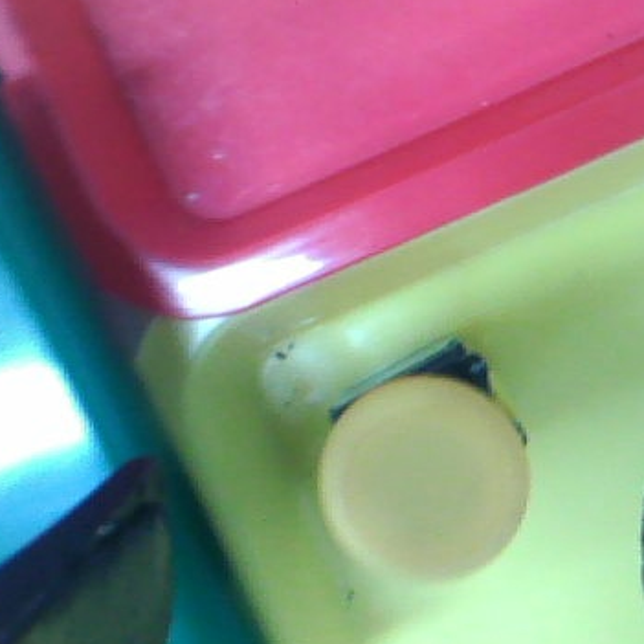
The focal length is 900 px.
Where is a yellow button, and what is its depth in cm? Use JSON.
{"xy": [422, 465], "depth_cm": 16.6}
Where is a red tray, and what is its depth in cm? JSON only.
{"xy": [279, 66], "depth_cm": 23.9}
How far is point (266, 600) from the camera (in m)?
0.196
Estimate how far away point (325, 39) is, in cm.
23.9
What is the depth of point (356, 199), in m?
0.212
